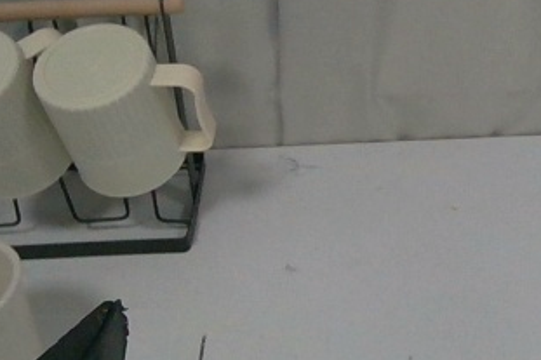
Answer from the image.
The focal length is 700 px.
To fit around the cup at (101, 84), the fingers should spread 9 cm.
